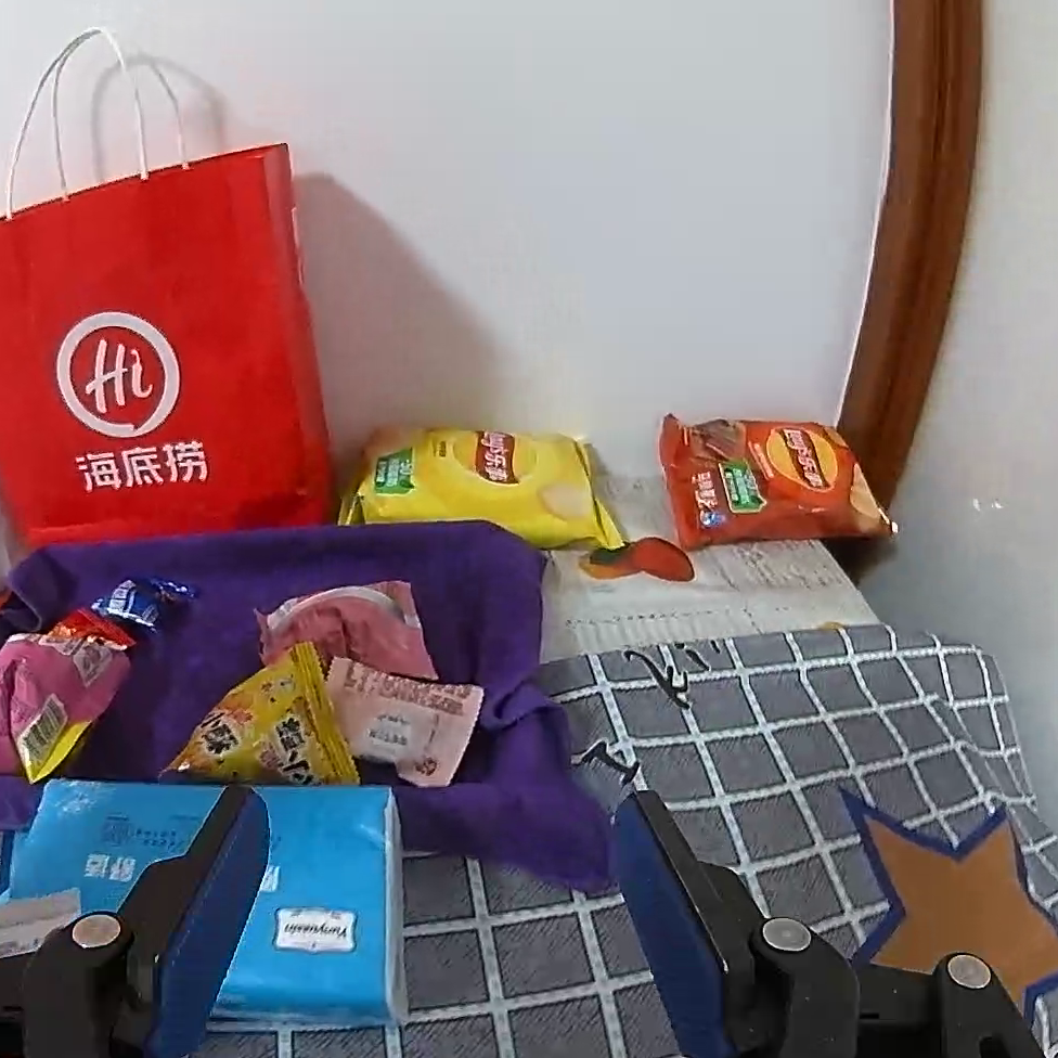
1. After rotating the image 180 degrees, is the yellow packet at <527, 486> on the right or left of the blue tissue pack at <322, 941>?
left
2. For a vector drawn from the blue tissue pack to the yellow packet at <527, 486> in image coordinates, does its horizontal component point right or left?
right
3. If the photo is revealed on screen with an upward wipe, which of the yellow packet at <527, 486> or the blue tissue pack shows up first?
the blue tissue pack
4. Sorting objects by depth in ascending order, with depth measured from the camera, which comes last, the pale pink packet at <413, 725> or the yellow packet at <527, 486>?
the yellow packet
